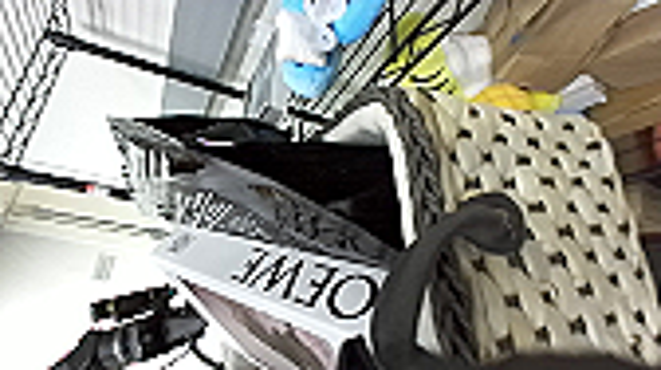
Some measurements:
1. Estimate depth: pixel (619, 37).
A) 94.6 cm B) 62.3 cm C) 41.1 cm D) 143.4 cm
C
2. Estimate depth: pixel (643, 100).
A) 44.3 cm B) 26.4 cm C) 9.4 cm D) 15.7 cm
A
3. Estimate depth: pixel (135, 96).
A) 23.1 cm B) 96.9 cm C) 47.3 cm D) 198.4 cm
B
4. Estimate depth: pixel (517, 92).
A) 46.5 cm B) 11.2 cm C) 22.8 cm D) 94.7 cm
A
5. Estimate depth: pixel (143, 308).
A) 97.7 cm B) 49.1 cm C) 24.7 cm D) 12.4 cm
B
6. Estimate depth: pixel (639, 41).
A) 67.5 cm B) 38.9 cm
B
